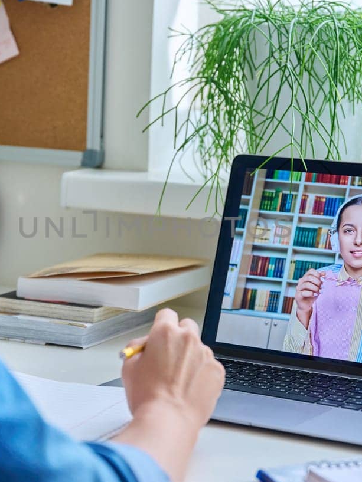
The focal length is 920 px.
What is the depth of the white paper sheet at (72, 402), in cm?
87.9
